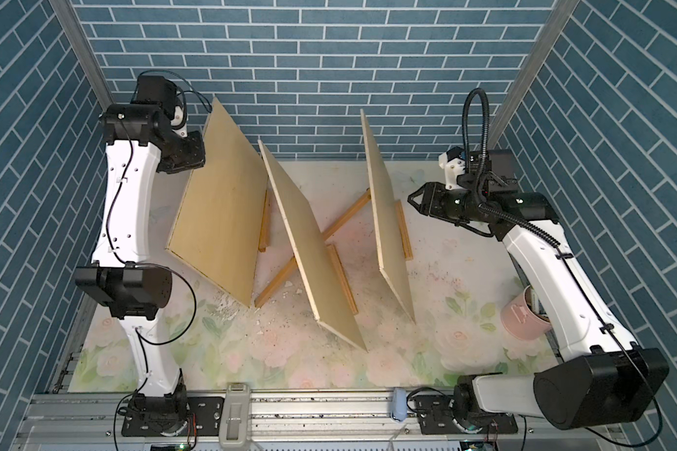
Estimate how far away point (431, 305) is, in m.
0.913
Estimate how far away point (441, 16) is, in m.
0.898
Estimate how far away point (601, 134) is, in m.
0.779
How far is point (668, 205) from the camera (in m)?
0.640
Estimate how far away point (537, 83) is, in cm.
98.4
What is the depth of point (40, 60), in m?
0.804
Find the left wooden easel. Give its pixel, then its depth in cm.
(264, 237), 96.7 cm
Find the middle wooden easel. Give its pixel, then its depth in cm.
(266, 239), 96.3 cm
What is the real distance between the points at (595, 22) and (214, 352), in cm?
113.6
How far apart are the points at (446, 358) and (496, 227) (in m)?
0.441
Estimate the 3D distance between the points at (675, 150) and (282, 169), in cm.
76.2
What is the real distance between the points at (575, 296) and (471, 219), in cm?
21.3
